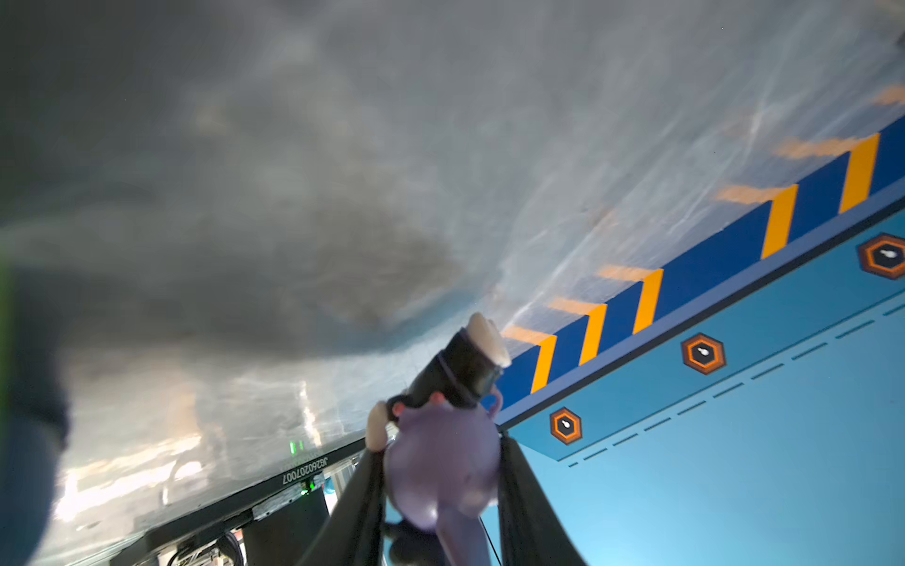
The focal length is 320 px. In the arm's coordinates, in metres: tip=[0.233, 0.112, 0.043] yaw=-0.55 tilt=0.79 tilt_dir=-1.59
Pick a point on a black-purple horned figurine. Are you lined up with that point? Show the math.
Black-purple horned figurine: pixel (448, 468)
Spot straight below the gripper: (399, 349)
Error right in the image: about 0.000 m
Error up in the image: about 0.021 m (measured in the arm's xy plane; from this camera angle, the point appears below the landing spot)
Image right, in the arm's axes = (cos(yaw), sin(yaw)) = (cos(-0.55), sin(-0.55)) = (0.853, -0.523)
Image up, in the arm's axes = (-sin(yaw), cos(yaw)) = (0.523, 0.853)
Move = error right * image right + error up * image up = 0.000 * (0.853, -0.523) + 0.021 * (0.523, 0.853) = (0.011, 0.018) m
Target = tip + move = (0.233, 0.112) + (0.011, 0.018) = (0.244, 0.130) m
Distance to move = sqrt(0.011^2 + 0.018^2) = 0.021 m
Lined up (within 0.02 m)? 0.021 >= 0.02, so no
